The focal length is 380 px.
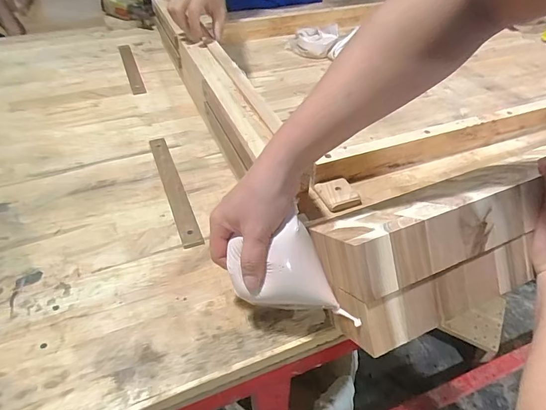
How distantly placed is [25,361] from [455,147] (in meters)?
0.643

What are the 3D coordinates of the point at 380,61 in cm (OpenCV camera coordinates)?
(8.5, -11.3, 30.1)

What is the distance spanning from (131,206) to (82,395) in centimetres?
24.9

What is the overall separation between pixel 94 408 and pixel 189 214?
0.245 meters

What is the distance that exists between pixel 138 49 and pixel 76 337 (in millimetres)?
720

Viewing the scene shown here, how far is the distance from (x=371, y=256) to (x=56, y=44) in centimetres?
91.9

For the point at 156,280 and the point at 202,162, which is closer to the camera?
the point at 156,280

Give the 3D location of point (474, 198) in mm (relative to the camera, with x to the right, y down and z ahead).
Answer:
(186, -6, 353)

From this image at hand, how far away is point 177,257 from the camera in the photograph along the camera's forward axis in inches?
18.35

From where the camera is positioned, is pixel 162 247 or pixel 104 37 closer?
pixel 162 247

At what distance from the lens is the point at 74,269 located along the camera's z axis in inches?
17.67

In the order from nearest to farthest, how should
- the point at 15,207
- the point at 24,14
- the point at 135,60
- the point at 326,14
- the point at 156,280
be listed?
the point at 156,280, the point at 15,207, the point at 135,60, the point at 326,14, the point at 24,14

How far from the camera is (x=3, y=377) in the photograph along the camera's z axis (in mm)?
356

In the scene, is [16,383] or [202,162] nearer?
[16,383]

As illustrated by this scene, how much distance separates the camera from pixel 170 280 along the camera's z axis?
1.444 ft

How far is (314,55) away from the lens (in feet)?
2.926

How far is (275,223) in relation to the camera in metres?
0.343

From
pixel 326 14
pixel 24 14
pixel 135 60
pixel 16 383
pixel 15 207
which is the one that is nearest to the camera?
pixel 16 383

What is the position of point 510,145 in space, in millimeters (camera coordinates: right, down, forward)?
(412, -104, 664)

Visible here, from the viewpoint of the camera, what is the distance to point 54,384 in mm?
355

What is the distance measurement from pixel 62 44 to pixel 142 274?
719 mm

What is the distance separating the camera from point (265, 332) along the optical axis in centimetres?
39.6

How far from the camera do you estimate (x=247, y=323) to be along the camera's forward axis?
0.403 meters
